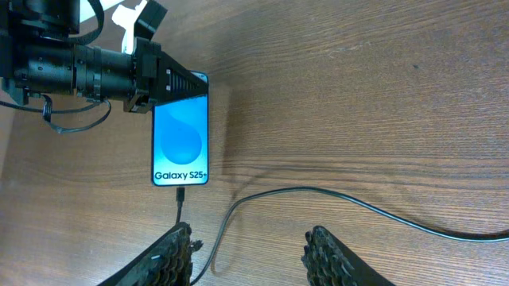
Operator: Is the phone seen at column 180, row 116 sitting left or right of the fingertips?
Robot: left
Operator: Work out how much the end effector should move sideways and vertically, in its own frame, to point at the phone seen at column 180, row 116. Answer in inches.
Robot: left 3.8 in / down 1.5 in
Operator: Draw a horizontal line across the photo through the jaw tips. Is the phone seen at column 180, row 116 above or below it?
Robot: above
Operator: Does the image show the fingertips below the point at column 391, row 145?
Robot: yes
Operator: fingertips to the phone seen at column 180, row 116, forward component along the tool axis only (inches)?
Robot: about 9.9 in
